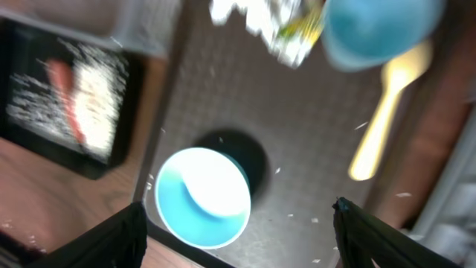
Relative to the gripper, how far over to the left or right is the yellow spoon? Give it in mm. No need to be exact. Say it as you would aloud.
right one hundred seventy-four millimetres
Vertical offset of the yellow spoon w.r.t. gripper axis, gripper frame. Give it in mm. No need to be exact. Say it as you would aloud.
up twenty-eight millimetres
How much approach distance remains between the fingertips and the yellow spoon? Give it in mm. No need to be exact. Say it as you would aloud.
one hundred eighty-two millimetres
